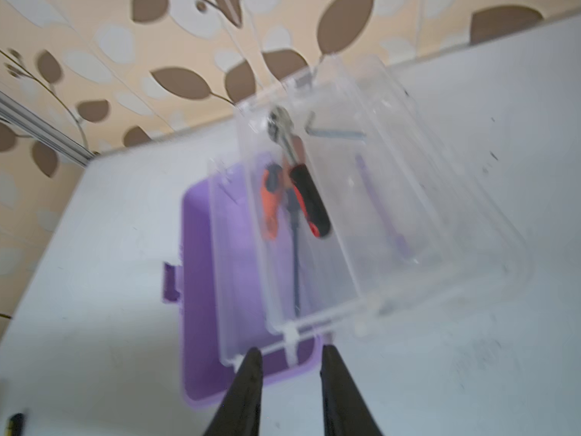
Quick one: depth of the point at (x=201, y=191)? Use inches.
15 inches.

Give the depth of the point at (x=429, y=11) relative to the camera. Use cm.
39 centimeters.

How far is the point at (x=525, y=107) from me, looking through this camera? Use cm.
33 centimeters.

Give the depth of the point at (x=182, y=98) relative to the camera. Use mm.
560 millimeters.

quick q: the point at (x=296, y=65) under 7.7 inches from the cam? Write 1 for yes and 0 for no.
0

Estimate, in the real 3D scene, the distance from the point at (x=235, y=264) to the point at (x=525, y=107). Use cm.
44 centimeters.

